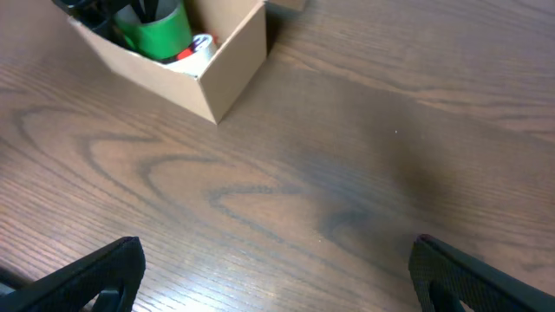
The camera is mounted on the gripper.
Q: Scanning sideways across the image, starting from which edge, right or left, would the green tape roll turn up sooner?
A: left
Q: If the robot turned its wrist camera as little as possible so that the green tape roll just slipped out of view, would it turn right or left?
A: right
